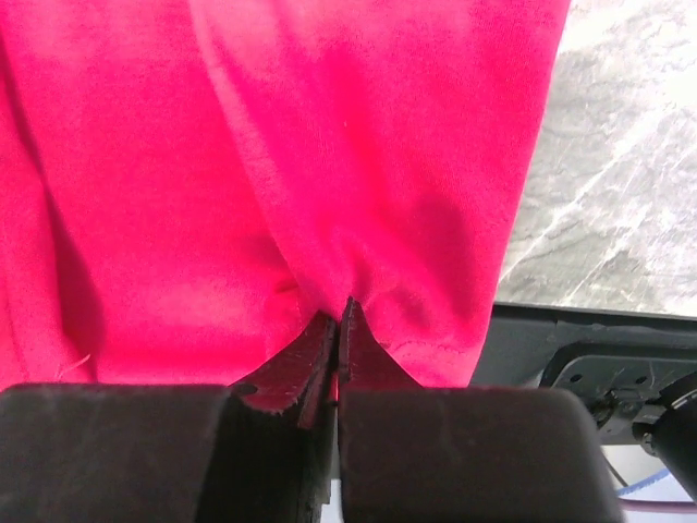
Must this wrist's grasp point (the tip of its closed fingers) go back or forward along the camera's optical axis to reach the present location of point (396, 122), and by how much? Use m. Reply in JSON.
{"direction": "back", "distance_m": 0.020}

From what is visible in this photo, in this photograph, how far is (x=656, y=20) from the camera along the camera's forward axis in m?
0.130

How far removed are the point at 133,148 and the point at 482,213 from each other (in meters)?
0.112

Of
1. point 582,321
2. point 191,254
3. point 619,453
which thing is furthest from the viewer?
point 619,453

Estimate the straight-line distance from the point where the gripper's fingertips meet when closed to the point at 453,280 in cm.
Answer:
4.4

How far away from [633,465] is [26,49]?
1.229 ft

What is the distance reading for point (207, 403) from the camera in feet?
0.109

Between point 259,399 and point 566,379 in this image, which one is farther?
point 566,379

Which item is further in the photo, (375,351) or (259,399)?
(375,351)

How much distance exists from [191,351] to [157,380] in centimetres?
1.6

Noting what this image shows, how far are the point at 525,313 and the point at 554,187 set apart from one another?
0.061 m

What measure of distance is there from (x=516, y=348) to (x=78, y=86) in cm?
19.5

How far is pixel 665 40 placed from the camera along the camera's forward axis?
0.440 ft

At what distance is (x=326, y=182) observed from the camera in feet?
0.447

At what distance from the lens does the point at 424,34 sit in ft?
0.388

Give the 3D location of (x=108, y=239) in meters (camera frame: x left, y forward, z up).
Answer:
(0.080, 0.138, 0.007)

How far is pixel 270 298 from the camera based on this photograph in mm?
156

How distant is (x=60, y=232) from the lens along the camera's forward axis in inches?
5.22

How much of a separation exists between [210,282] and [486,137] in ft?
0.343

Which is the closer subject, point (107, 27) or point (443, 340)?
point (107, 27)

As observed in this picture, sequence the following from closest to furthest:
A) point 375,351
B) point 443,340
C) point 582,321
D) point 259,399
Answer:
1. point 259,399
2. point 375,351
3. point 443,340
4. point 582,321

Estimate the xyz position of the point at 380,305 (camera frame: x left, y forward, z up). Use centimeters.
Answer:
(-0.9, 15.8, -1.7)

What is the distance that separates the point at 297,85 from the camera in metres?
0.121

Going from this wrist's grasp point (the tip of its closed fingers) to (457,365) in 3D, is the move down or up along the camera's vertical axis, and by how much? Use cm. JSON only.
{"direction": "down", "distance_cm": 2.6}

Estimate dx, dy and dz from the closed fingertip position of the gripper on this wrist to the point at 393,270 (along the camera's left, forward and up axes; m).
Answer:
(-0.018, 0.002, 0.014)

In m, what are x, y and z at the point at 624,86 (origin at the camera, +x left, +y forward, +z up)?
(-0.089, 0.140, 0.057)

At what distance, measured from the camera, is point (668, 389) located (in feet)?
0.733
